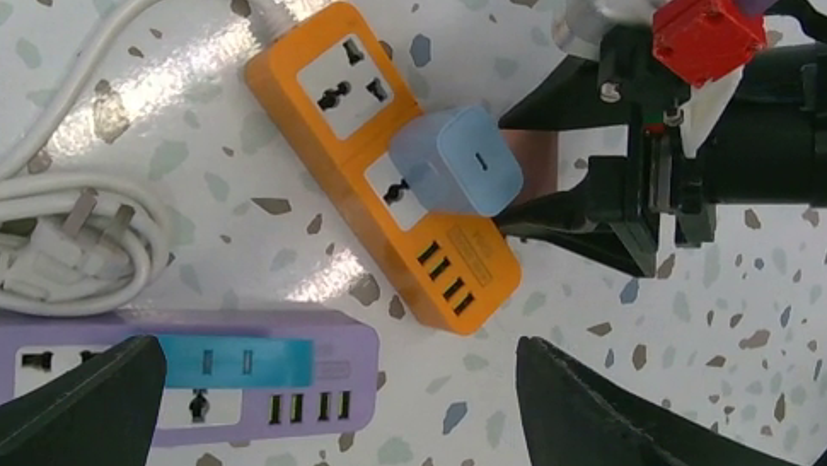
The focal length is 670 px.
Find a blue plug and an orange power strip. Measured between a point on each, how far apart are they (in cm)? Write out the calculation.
Blue plug: pixel (459, 168), depth ~ 25.7 cm
Orange power strip: pixel (326, 82), depth ~ 27.5 cm
Difference in the image plane ~ 6.4 cm
Depth difference = 27.5 - 25.7 = 1.8 cm
Straight-line distance = sqrt(difference in the image plane**2 + depth difference**2) = sqrt(6.4**2 + 1.8**2) = 6.6 cm
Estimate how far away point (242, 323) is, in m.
0.266
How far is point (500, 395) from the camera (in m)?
0.363
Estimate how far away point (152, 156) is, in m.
0.278
